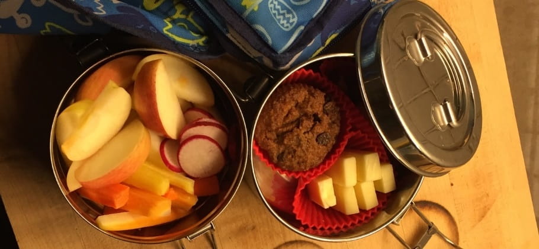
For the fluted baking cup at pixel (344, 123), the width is 7 centimetres.
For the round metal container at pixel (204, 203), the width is 13 centimetres.
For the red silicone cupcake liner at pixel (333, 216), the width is 7 centimetres.
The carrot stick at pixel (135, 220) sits 44 centimetres from the camera.
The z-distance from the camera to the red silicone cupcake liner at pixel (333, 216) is 50 centimetres.
